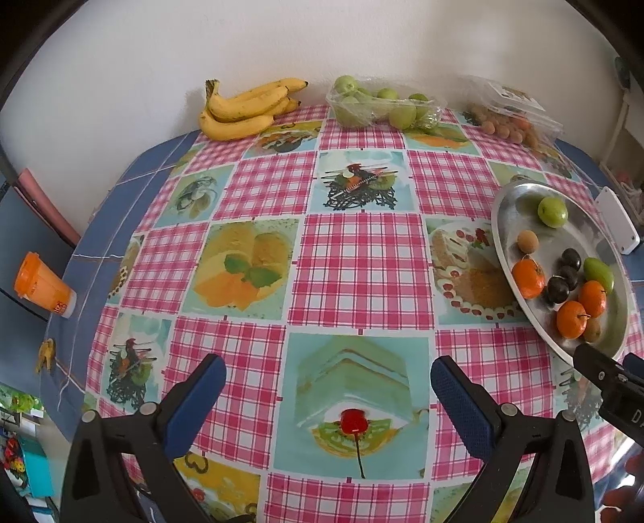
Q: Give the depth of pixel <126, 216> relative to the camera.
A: Roughly 34.0 cm.
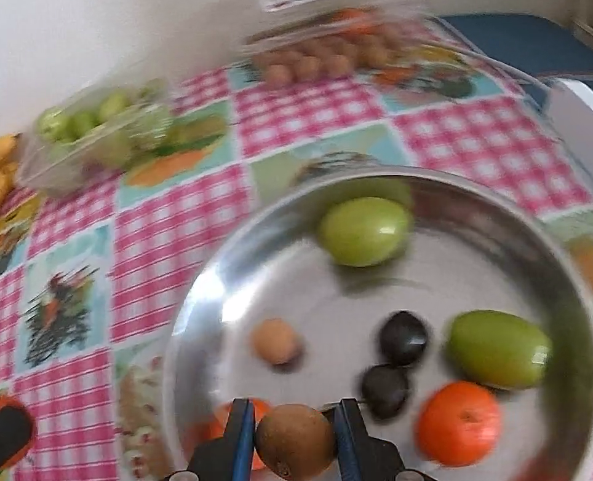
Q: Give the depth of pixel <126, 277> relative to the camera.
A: Roughly 26.7 cm.
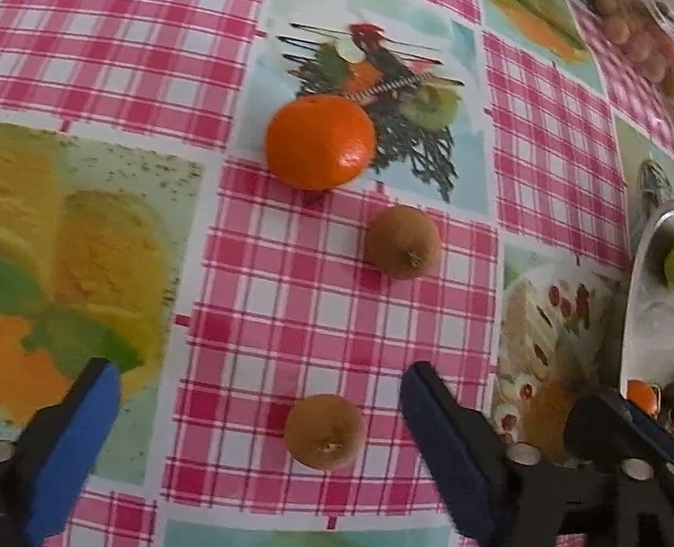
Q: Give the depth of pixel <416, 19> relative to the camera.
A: Roughly 19.9 cm.
